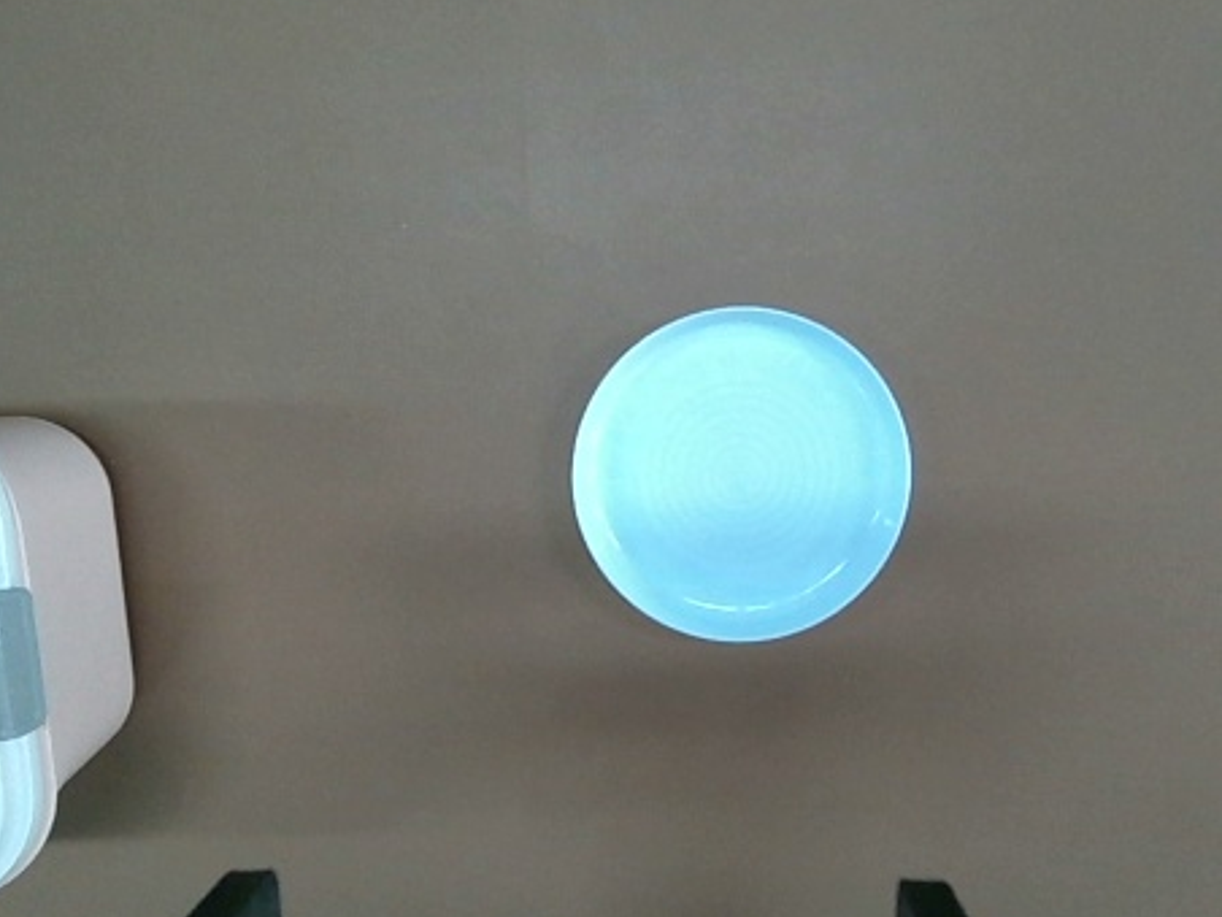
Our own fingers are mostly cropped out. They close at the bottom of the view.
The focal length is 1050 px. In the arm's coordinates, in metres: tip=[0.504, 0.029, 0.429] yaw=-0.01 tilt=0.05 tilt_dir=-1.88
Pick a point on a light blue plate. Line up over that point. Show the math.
Light blue plate: pixel (744, 439)
Spot straight below the gripper: (653, 502)
Offset right in the picture ≈ 0.051 m
Offset up in the picture ≈ 0.035 m
Picture right, in the arm's axes = (cos(yaw), sin(yaw)) = (cos(-0.01), sin(-0.01)) = (1.000, -0.010)
Picture up, in the arm's axes = (-sin(yaw), cos(yaw)) = (0.010, 1.000)
Move = offset right × picture right + offset up × picture up = 0.051 × (1.000, -0.010) + 0.035 × (0.010, 1.000) = (0.051, 0.034) m
Target = tip + move = (0.504, 0.029) + (0.051, 0.034) = (0.555, 0.063) m
Length of the move = √(0.051² + 0.034²) = 0.061 m
Already lined up (within 0.02 m)? 0.061 ≥ 0.02, so no
